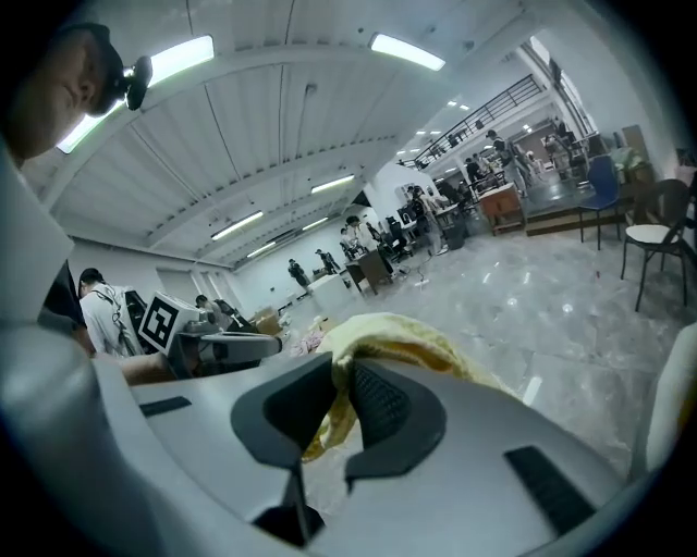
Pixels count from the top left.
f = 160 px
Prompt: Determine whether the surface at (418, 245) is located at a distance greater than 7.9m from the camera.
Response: nope

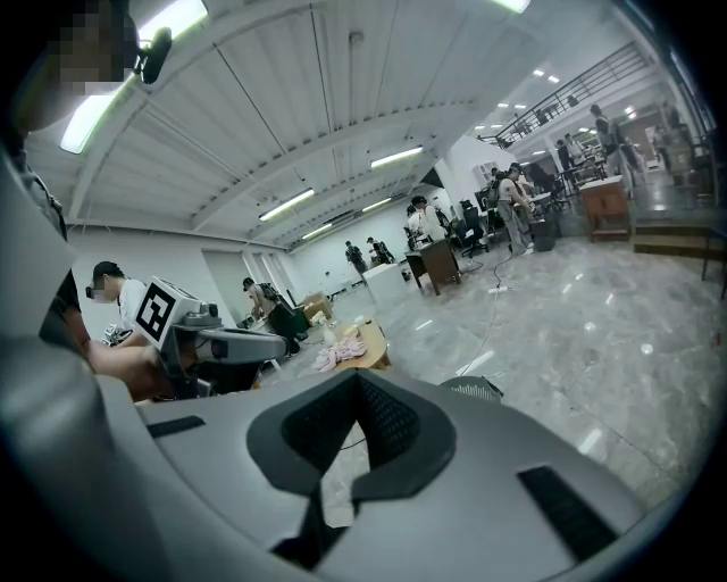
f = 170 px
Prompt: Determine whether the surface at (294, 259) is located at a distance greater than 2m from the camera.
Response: yep

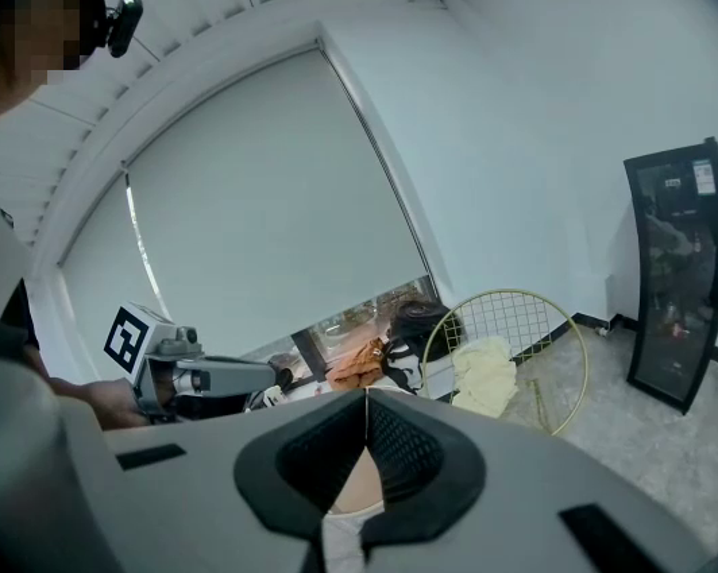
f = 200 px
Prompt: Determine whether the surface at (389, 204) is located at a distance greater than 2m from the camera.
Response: nope

